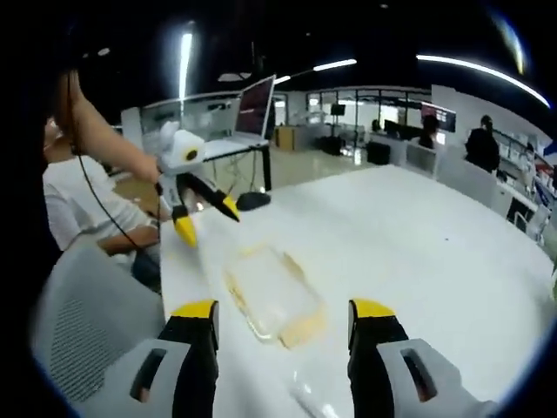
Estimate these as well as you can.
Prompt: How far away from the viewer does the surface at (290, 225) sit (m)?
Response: 0.422 metres

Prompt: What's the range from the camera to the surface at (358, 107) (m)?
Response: 4.090 metres

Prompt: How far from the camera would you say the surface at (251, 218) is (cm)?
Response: 45.4 centimetres

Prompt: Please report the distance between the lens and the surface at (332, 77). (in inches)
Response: 159.1 inches

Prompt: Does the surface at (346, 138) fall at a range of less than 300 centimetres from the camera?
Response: No

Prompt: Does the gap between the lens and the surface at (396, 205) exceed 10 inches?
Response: Yes

